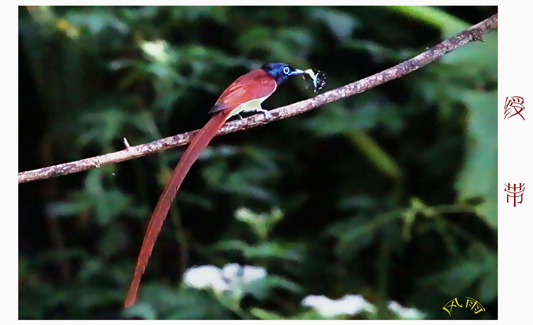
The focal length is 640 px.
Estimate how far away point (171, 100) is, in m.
0.811
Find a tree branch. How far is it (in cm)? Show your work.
Location: (274, 113)
Edge pixels: (18, 180), (495, 26)
Size in the image = √((495 − 18)² + (180 − 26)²) = 501 px
True size ≈ 56.1 cm
Depth = focal length × true size / size in the image = 640 × 56.1 / 501 = 71.7 cm
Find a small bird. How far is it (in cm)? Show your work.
Location: (222, 112)
Edge pixels: (124, 306), (269, 63)
Size in the image = √((269 − 124)² + (306 − 63)²) = 283 px
True size ≈ 31.0 cm
Depth = focal length × true size / size in the image = 640 × 31.0 / 283 = 70.1 cm
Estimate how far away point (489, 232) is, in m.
0.768
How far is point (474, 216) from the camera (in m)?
0.795
